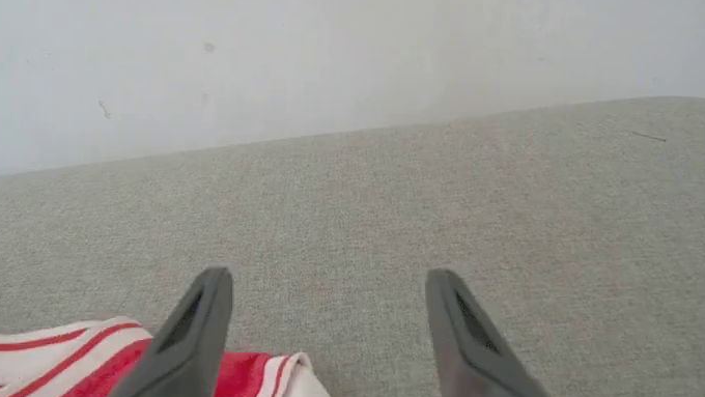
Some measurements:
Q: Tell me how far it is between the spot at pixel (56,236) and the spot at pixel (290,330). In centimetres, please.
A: 17.4 cm
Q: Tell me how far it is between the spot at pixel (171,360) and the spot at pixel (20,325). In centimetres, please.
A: 20.3 cm
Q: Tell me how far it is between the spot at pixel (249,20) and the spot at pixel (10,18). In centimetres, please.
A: 22.3 cm
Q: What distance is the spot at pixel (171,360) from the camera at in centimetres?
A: 8.0 cm
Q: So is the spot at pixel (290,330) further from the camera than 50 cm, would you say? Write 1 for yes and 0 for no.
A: 0
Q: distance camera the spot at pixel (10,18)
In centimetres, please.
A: 46.4 cm
